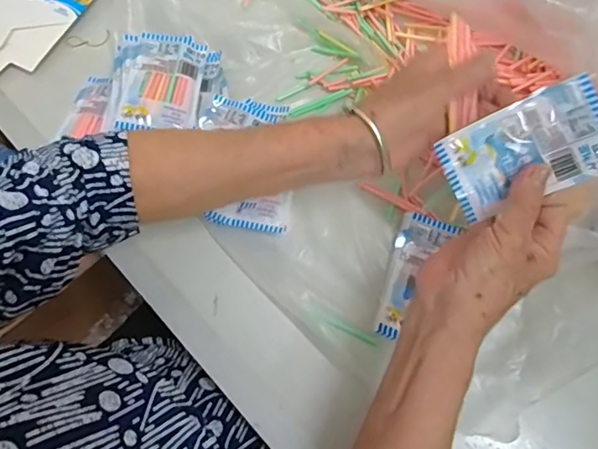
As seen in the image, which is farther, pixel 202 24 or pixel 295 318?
pixel 202 24

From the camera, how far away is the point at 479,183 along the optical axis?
339 mm

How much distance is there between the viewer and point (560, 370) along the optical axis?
1.205 feet

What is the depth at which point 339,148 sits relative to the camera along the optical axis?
0.330m

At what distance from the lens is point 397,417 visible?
1.021ft

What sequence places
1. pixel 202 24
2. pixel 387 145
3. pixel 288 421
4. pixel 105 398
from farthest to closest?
pixel 202 24 > pixel 288 421 > pixel 387 145 > pixel 105 398

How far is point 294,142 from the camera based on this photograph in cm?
33.0

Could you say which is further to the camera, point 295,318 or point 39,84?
point 39,84

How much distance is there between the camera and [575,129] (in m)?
0.313

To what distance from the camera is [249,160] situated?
33.6cm

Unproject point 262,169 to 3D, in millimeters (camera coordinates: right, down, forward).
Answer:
(-26, -39, 341)

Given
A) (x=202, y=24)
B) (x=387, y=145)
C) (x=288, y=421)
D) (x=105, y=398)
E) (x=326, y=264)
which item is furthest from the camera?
(x=202, y=24)

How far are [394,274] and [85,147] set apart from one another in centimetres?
26.1

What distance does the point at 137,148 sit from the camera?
33.3cm

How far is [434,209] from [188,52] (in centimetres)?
27.1

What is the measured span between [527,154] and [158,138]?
255mm

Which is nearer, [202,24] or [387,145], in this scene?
[387,145]

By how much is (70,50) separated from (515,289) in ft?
1.600

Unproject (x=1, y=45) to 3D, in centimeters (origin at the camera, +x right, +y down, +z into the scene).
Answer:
(-31.1, -18.7, 49.6)

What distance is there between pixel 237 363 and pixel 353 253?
131mm

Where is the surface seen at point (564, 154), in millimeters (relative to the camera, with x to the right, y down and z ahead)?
(175, -47, 320)

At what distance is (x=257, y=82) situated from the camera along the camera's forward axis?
1.610 ft

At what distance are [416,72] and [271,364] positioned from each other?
25.1cm
